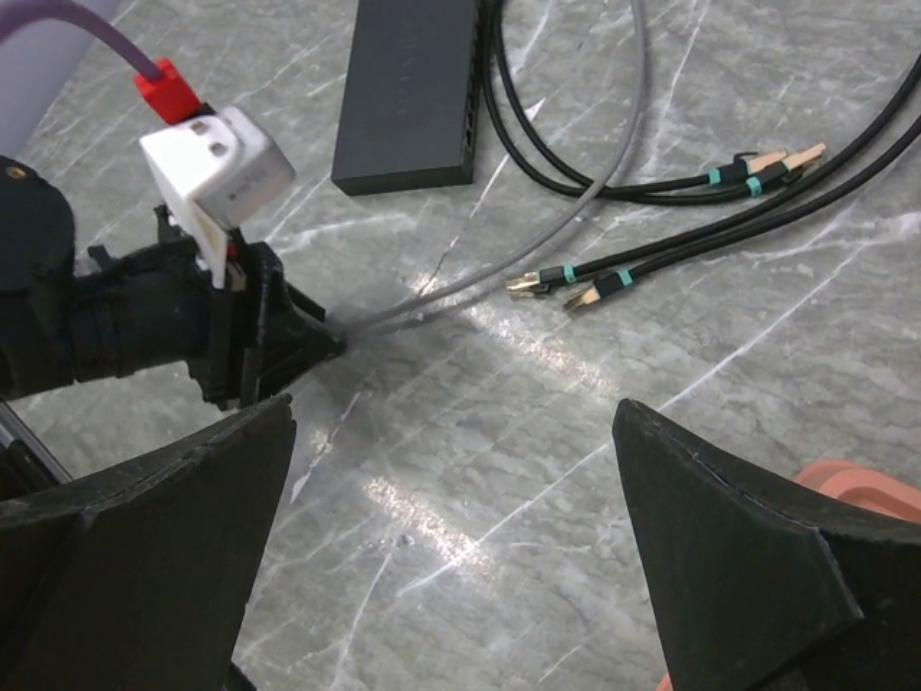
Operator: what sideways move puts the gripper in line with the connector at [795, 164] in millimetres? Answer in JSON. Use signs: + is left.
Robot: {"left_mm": -187}
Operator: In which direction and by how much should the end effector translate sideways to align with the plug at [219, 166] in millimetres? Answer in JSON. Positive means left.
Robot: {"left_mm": 100}
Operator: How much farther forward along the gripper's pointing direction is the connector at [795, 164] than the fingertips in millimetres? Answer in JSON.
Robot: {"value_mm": 201}
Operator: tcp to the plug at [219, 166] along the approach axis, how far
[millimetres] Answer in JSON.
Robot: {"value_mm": 123}
